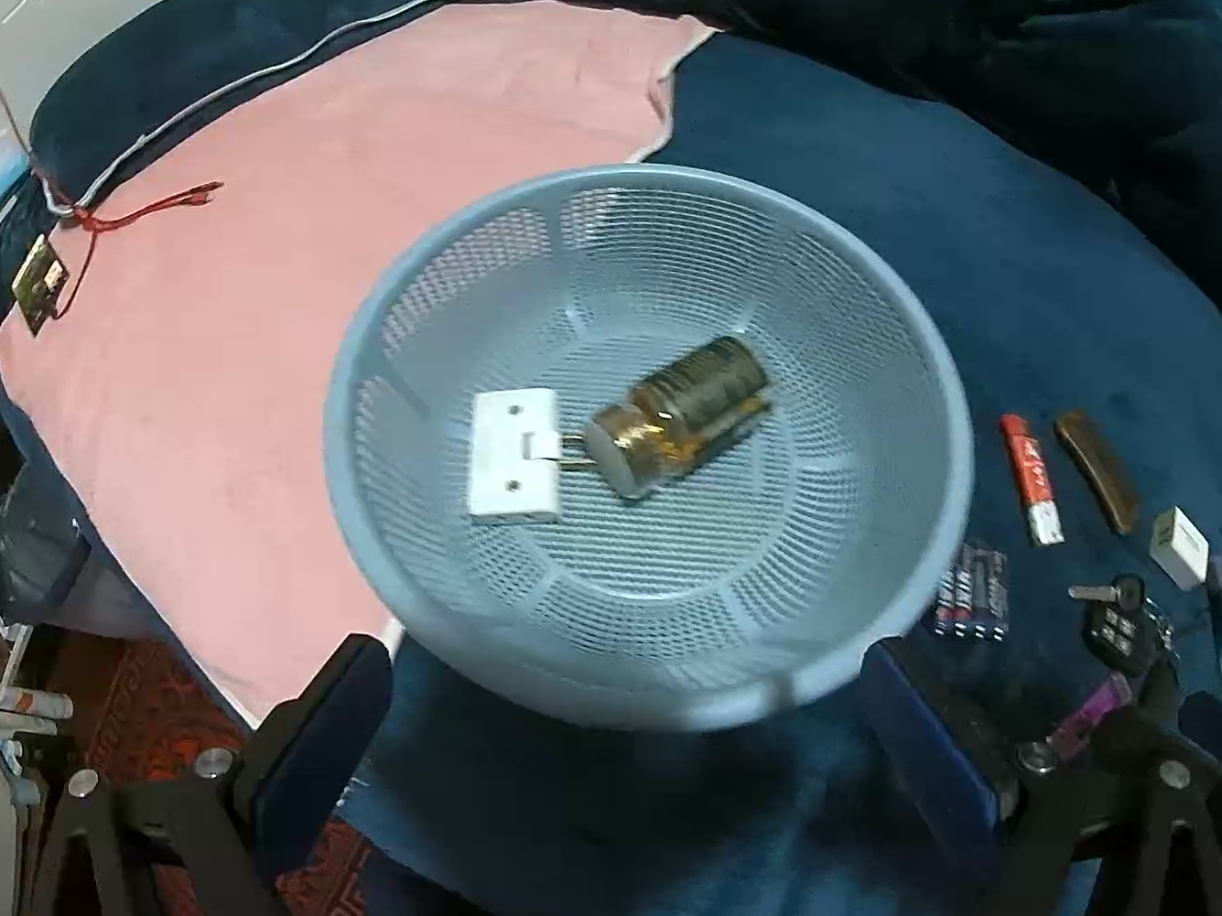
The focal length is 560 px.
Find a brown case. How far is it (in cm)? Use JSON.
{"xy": [1097, 471], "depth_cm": 27.8}
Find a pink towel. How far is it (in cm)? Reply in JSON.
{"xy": [269, 238], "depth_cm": 31.3}
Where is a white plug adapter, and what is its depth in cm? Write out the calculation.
Position in the image: (513, 458)
Opposite edges: (469, 452), (561, 452)
Size in pixels = 561 - 469 = 92 px
True size ~ 4.2 cm
Depth = focal length * true size / size in pixels = 560 * 4.2 / 92 = 25.6 cm
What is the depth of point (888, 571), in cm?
19.7
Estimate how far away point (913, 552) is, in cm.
18.8
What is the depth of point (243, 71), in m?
0.382
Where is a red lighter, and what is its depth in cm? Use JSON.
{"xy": [1033, 480], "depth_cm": 26.4}
